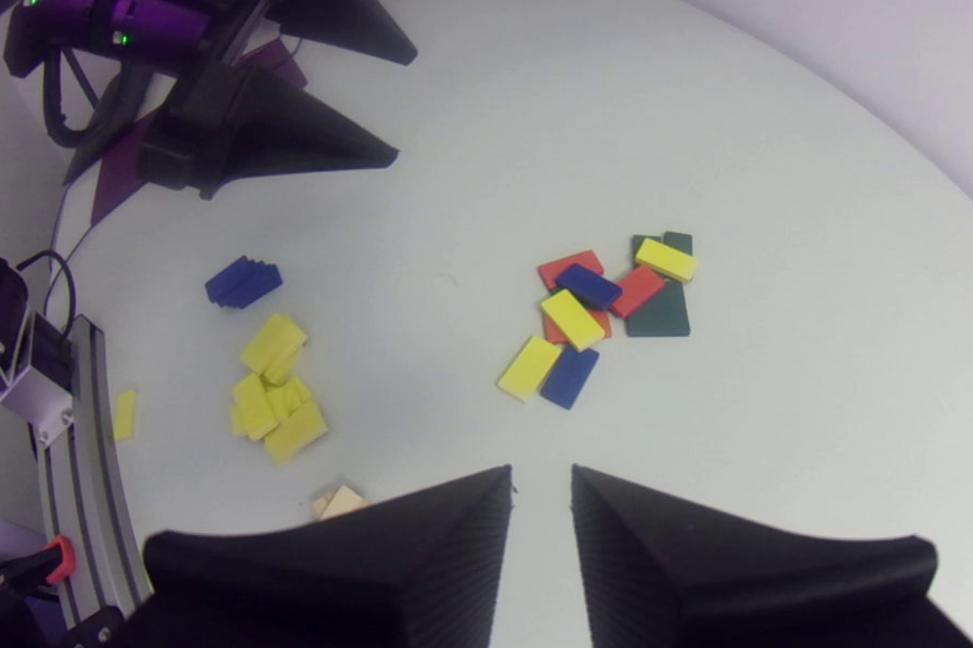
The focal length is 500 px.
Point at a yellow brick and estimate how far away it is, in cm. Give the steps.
Location: (535, 359)
Endpoints: (510, 394), (548, 342)
Apparent size = sqrt((548 - 510)^2 + (394 - 342)^2) = 64 px
True size: about 4.1 cm
Depth = focal length * true size / apparent size = 500 * 4.1 / 64 = 32.0 cm
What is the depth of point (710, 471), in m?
0.279
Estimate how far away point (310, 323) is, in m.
0.333
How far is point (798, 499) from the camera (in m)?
0.268
